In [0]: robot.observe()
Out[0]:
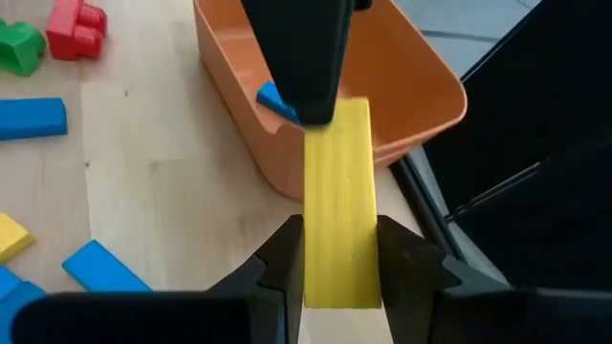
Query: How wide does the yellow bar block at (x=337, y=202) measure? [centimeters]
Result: 2.4 cm
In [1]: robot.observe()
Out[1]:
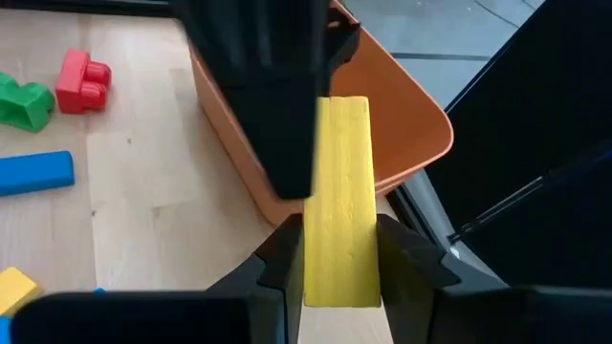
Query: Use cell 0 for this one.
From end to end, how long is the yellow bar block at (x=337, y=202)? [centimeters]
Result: 6.9 cm
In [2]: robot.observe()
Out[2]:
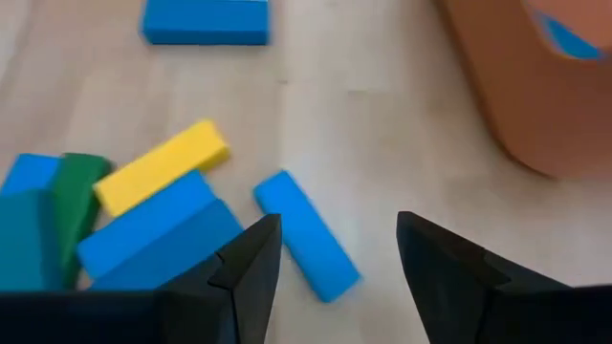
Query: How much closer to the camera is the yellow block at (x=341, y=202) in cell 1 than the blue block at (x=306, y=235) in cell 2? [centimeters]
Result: 7.0 cm
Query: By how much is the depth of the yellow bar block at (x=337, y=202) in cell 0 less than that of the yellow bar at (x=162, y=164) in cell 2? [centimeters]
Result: 7.8 cm
